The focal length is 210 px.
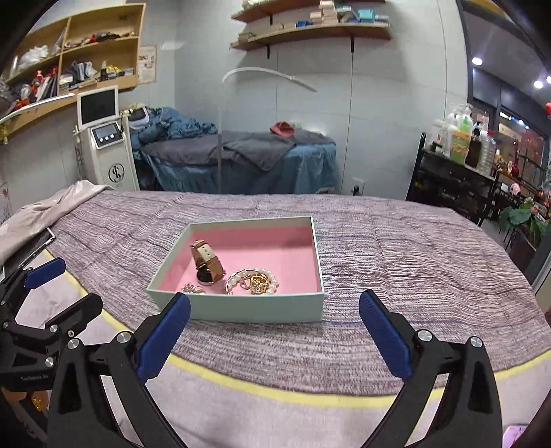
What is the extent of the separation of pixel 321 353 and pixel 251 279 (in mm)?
132

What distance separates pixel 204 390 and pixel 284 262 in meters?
0.200

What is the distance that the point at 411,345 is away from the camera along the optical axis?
60mm

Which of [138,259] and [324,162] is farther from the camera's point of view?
[324,162]

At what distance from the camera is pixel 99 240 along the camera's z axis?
1.141ft

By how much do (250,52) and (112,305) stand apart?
1.922m

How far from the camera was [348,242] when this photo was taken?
0.317 metres

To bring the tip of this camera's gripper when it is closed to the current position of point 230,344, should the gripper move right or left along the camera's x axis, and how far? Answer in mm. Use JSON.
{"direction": "left", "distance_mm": 47}

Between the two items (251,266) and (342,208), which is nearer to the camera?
(251,266)

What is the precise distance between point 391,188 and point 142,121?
7.712 feet

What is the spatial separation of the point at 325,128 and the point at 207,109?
1.348 m

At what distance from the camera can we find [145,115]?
1.727m

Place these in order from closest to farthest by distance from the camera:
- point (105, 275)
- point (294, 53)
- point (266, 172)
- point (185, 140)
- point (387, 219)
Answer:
point (105, 275), point (387, 219), point (266, 172), point (294, 53), point (185, 140)

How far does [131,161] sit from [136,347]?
1.614 meters

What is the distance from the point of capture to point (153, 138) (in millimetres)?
1527

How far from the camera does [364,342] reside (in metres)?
0.179

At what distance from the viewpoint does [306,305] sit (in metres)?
0.193

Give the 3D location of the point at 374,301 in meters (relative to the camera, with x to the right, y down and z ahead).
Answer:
(0.049, 0.034, 0.093)

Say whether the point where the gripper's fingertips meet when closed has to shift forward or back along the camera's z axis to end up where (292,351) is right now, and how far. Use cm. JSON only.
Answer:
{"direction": "forward", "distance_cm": 5.5}

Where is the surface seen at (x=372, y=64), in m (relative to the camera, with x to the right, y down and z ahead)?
(0.575, -0.994, 0.862)

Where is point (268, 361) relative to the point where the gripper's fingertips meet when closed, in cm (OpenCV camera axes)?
(-0.8, 8.8, 4.8)

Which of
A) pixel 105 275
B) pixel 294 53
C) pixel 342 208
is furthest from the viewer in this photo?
pixel 294 53

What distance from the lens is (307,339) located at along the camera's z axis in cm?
19.4

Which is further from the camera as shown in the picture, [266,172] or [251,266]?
[266,172]

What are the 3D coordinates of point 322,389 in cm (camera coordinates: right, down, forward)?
(4.2, 13.8, 14.4)

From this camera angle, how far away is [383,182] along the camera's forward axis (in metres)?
1.187

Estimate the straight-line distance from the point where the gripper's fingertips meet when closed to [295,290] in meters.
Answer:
0.130
